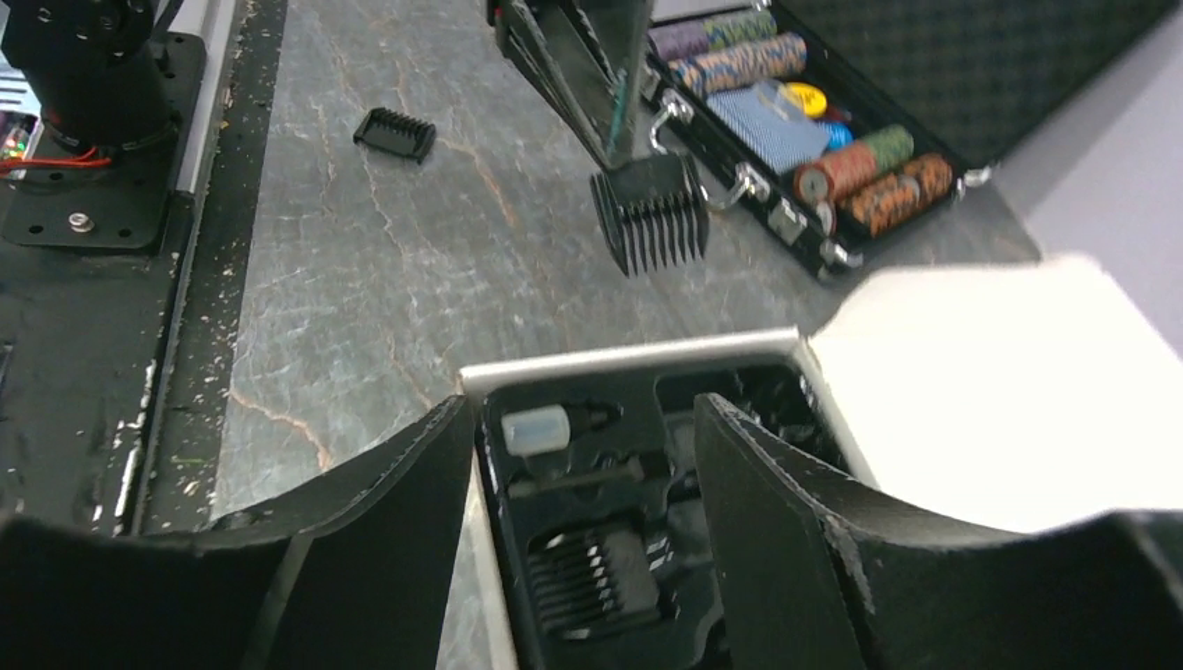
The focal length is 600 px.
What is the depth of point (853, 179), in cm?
50.4
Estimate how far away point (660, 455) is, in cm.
30.3
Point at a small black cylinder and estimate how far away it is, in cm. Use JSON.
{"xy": [105, 105], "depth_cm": 33.2}
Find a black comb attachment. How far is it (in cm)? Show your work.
Position in the image: (650, 205)
Endpoints: (639, 159), (666, 266)
Size in pixels = √((666 - 639)² + (266 - 159)²) = 110 px
Actual size ≈ 4.9 cm
Distance from the camera = focal length · actual size / size in pixels = 600 · 4.9 / 110 = 26.7 cm
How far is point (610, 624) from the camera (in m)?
0.26
